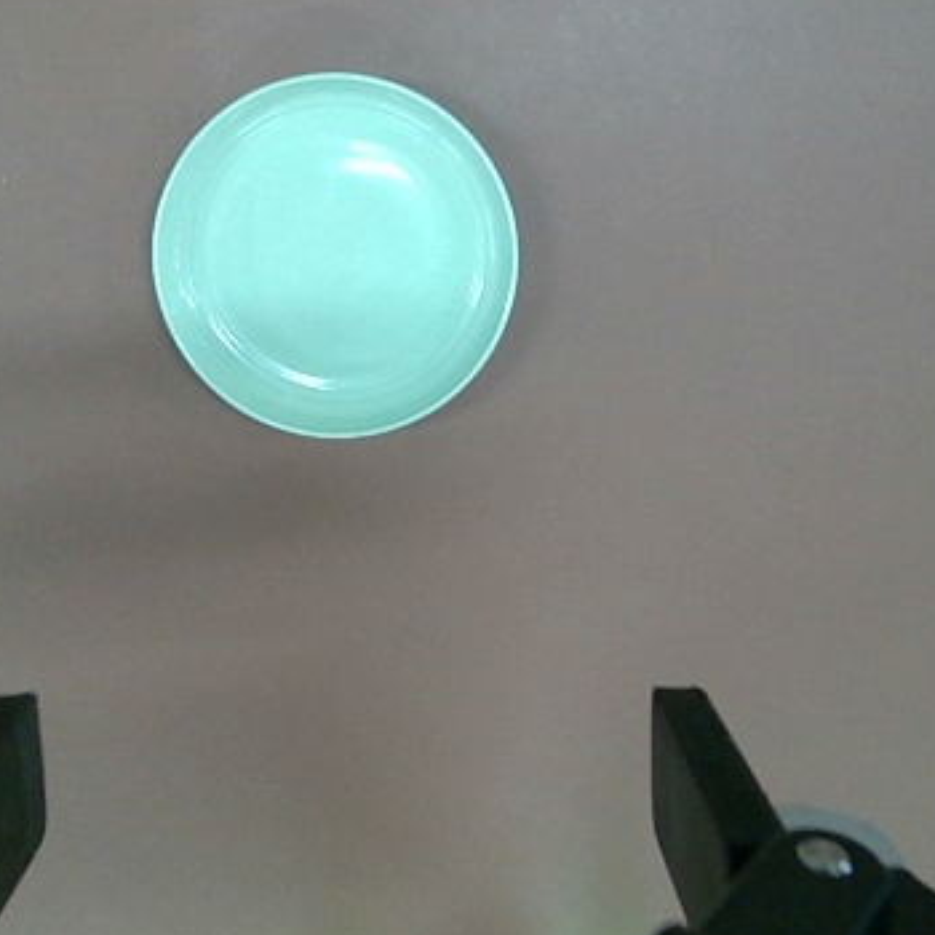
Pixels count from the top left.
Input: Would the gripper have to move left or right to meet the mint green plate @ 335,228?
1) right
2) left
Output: 2
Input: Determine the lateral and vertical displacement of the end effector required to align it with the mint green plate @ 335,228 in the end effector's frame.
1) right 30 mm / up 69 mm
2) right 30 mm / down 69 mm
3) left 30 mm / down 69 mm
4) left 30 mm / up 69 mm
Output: 4
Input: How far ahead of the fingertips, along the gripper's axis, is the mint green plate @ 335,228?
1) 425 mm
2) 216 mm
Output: 1
